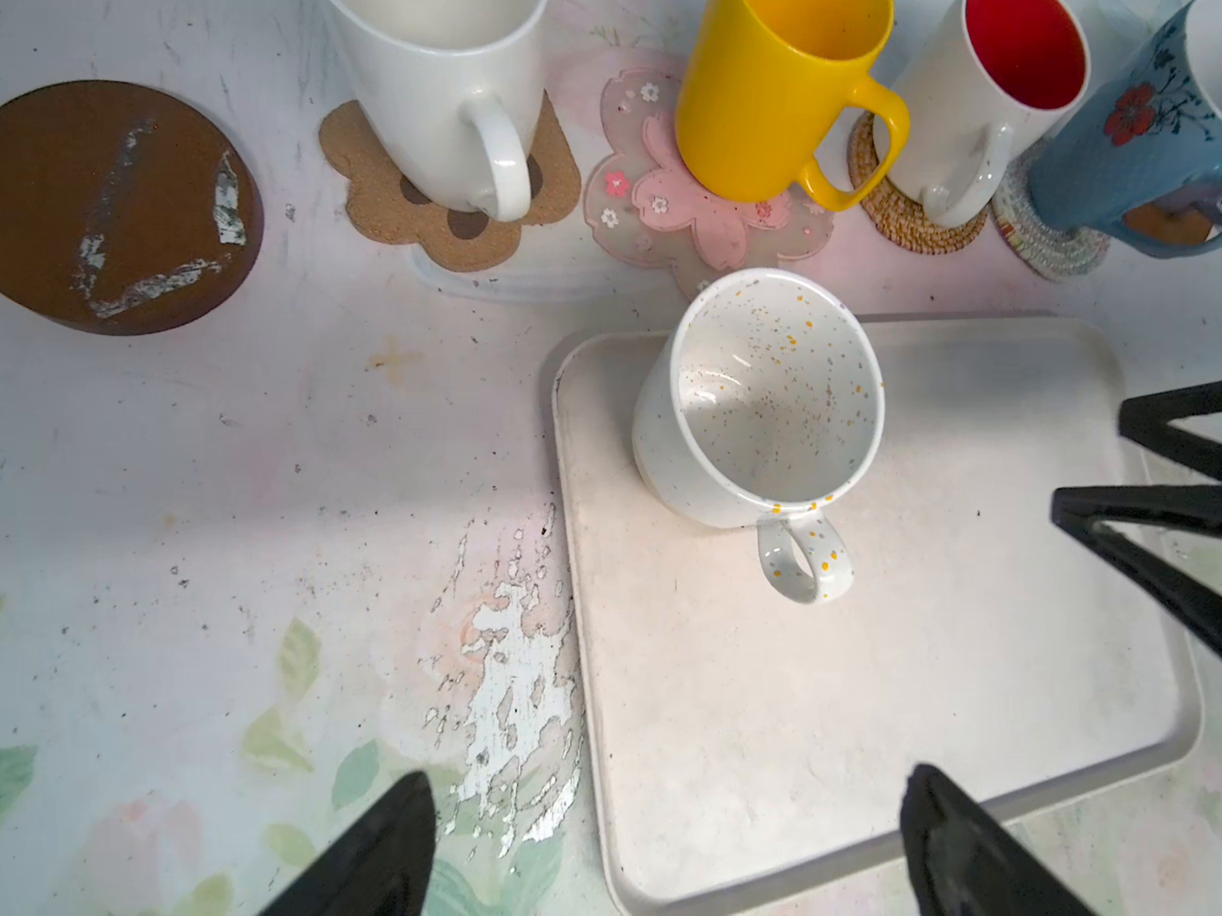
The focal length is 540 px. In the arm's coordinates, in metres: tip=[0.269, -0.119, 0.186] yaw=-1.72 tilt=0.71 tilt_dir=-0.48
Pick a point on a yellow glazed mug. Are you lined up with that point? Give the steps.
Yellow glazed mug: pixel (775, 81)
Where the gripper would land if lowered straight down: (575, 653)
Gap right in the image ≈ 0.073 m
Gap up in the image ≈ 0.239 m
Image right, in the arm's axes = (cos(yaw), sin(yaw)) = (cos(-1.72), sin(-1.72)) = (-0.149, -0.989)
Image up, in the arm's axes = (-sin(yaw), cos(yaw)) = (0.989, -0.149)
Move = gap right × image right + gap up × image up = 0.073 × (-0.149, -0.989) + 0.239 × (0.989, -0.149) = (0.225, -0.108) m
Goal = tip + move = (0.269, -0.119) + (0.225, -0.108) = (0.494, -0.227) m
Distance to move = √(0.225² + (-0.108)²) = 0.250 m
Lined up (within 0.02 m)? 0.250 ≥ 0.02, so no
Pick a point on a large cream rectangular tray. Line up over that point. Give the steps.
Large cream rectangular tray: pixel (957, 619)
Where the gripper would land if lowered straight down: (575, 653)
Gap right in the image ≈ 0.221 m
Gap up in the image ≈ 0.010 m
Image right, in the arm's axes = (cos(yaw), sin(yaw)) = (cos(-1.72), sin(-1.72)) = (-0.149, -0.989)
Image up, in the arm's axes = (-sin(yaw), cos(yaw)) = (0.989, -0.149)
Move = gap right × image right + gap up × image up = 0.221 × (-0.149, -0.989) + 0.010 × (0.989, -0.149) = (-0.023, -0.220) m
Goal = tip + move = (0.269, -0.119) + (-0.023, -0.220) = (0.246, -0.339) m
Distance to move = √((-0.023)² + (-0.220)²) = 0.221 m
Lined up to begin with (within 0.02 m)? 0.221 ≥ 0.02, so no
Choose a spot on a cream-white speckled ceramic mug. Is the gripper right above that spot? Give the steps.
Cream-white speckled ceramic mug: pixel (757, 405)
Where the gripper would land if lowered straight down: (575, 653)
Gap right in the image ≈ 0.094 m
Gap up in the image ≈ 0.119 m
Image right, in the arm's axes = (cos(yaw), sin(yaw)) = (cos(-1.72), sin(-1.72)) = (-0.149, -0.989)
Image up, in the arm's axes = (-sin(yaw), cos(yaw)) = (0.989, -0.149)
Move = gap right × image right + gap up × image up = 0.094 × (-0.149, -0.989) + 0.119 × (0.989, -0.149) = (0.104, -0.111) m
Goal = tip + move = (0.269, -0.119) + (0.104, -0.111) = (0.373, -0.230) m
Distance to move = √(0.104² + (-0.111)²) = 0.152 m
Lined up (within 0.02 m)? 0.152 ≥ 0.02, so no
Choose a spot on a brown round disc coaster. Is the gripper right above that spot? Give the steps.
Brown round disc coaster: pixel (106, 205)
Where the gripper would land if lowered straight down: (575, 653)
Gap right in the image ≈ -0.207 m
Gap up in the image ≈ 0.181 m
Image right, in the arm's axes = (cos(yaw), sin(yaw)) = (cos(-1.72), sin(-1.72)) = (-0.149, -0.989)
Image up, in the arm's axes = (-sin(yaw), cos(yaw)) = (0.989, -0.149)
Move = gap right × image right + gap up × image up = -0.207 × (-0.149, -0.989) + 0.181 × (0.989, -0.149) = (0.210, 0.178) m
Goal = tip + move = (0.269, -0.119) + (0.210, 0.178) = (0.479, 0.059) m
Distance to move = √(0.210² + 0.178²) = 0.275 m
Lined up (within 0.02 m)? 0.275 ≥ 0.02, so no
